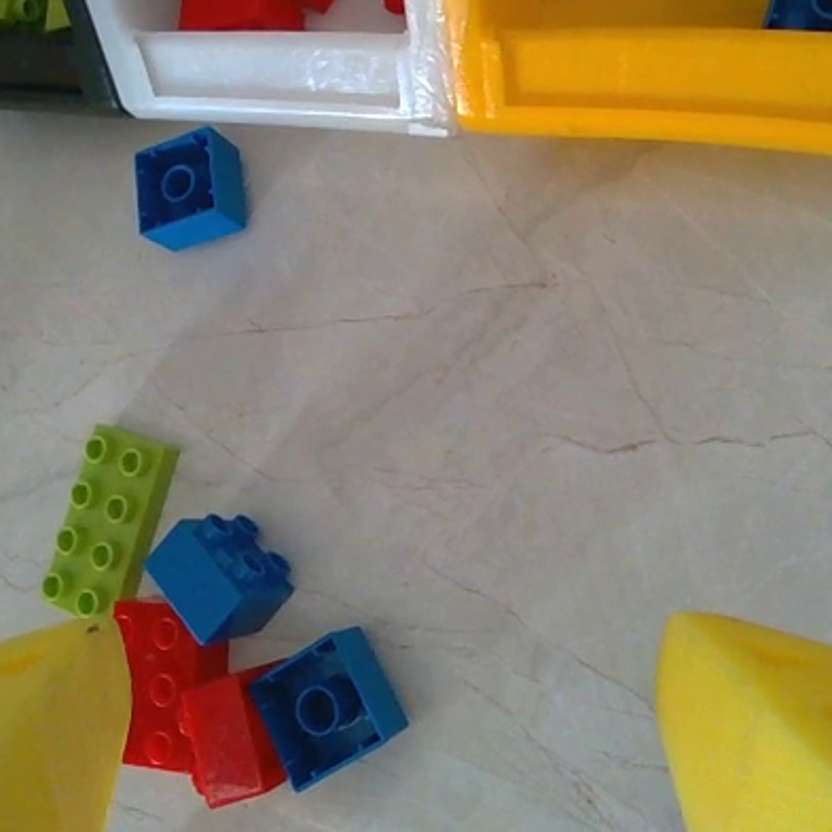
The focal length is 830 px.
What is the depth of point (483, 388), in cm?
25.0
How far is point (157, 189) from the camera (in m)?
0.29
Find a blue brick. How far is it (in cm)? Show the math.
Location: (331, 708)
Endpoints: (270, 735), (385, 676)
Size in the image = sqrt((385 - 270)^2 + (735 - 676)^2) = 129 px
Physical size ≈ 3.5 cm
Distance from the camera = focal length * physical size / size in the image = 830 * 3.5 / 129 = 22.5 cm
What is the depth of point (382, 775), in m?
0.24
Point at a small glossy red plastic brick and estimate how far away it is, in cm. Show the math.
Location: (166, 661)
Endpoints: (171, 608), (171, 769)
Size in the image = 769 - 608 = 161 px
Physical size ≈ 4.5 cm
Distance from the camera = focal length * physical size / size in the image = 830 * 4.5 / 161 = 23.2 cm
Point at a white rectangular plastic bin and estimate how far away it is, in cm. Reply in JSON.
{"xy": [365, 66], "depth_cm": 23.9}
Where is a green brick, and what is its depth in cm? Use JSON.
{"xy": [119, 492], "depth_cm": 28.0}
